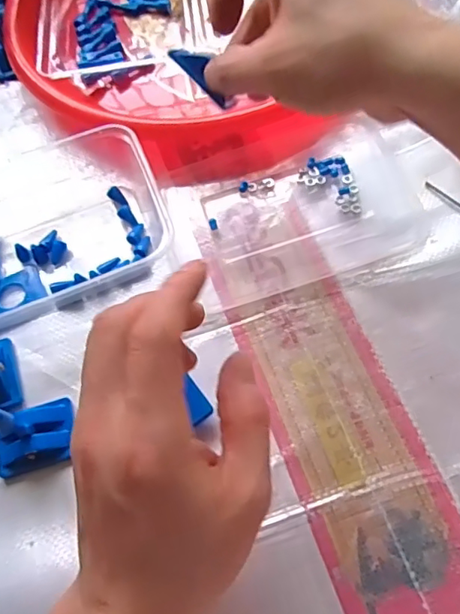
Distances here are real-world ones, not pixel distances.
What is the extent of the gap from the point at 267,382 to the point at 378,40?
19.1cm

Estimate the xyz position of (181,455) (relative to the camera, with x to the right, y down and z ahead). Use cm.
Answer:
(-1.7, 5.4, 20.1)

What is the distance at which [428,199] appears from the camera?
35.7cm

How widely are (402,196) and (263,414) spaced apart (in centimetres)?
20.2

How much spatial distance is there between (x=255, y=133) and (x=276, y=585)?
0.293m

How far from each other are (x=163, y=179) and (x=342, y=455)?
0.225 metres

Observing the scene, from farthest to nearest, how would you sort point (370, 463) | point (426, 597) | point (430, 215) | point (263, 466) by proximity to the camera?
point (430, 215), point (370, 463), point (426, 597), point (263, 466)

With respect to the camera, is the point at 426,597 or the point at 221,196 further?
the point at 221,196

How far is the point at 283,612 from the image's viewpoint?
0.883ft

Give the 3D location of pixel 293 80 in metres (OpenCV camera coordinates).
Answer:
(0.029, -0.101, 0.234)

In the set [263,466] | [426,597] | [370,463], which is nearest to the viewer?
[263,466]

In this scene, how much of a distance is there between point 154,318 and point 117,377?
0.085ft

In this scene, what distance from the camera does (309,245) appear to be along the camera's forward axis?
354mm

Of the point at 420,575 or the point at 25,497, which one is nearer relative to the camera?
the point at 420,575

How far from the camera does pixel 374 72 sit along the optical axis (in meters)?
0.218

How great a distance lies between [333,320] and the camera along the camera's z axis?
1.088 feet

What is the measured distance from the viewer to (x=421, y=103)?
0.221 meters

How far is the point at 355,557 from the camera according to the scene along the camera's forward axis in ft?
0.908

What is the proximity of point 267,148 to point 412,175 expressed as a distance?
10.5 centimetres

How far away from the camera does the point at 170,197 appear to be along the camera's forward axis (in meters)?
0.375

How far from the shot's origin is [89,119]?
1.273 ft

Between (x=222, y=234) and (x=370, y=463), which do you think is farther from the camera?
(x=222, y=234)

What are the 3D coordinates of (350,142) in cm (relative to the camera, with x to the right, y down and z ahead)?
(8.5, -11.7, 37.2)
